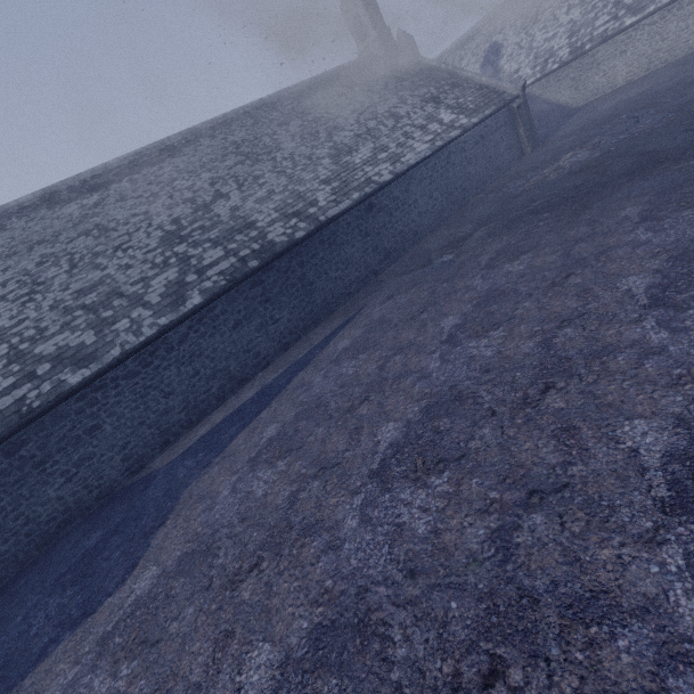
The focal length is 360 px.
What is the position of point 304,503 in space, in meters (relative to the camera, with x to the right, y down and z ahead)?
(-0.64, 2.39, 5.64)

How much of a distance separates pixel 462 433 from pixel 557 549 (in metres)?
1.94

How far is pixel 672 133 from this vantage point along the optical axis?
420 inches

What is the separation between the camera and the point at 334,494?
5.46 meters

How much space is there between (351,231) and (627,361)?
10904mm

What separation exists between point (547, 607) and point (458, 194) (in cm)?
1732

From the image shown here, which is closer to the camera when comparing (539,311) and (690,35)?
(539,311)

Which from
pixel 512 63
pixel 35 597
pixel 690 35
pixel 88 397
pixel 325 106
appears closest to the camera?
pixel 35 597

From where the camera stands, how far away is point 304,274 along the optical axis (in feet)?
42.3

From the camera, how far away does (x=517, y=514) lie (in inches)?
148

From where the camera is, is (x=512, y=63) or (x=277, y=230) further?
(x=512, y=63)

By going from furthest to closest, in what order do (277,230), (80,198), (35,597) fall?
1. (80,198)
2. (277,230)
3. (35,597)

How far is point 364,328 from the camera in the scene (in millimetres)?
10552

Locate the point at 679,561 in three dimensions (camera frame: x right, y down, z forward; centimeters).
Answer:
(258, 165, 280)

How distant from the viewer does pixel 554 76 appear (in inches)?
968

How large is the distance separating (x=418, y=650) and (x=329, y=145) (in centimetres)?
1721

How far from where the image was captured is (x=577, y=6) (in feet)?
77.3

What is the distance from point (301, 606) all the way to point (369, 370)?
4767 mm

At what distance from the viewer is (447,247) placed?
42.5ft

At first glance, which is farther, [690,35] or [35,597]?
[690,35]

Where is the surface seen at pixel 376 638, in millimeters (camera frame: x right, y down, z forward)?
(285, 2776, 3495)

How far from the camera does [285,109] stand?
17883 mm

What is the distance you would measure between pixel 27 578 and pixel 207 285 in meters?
8.27
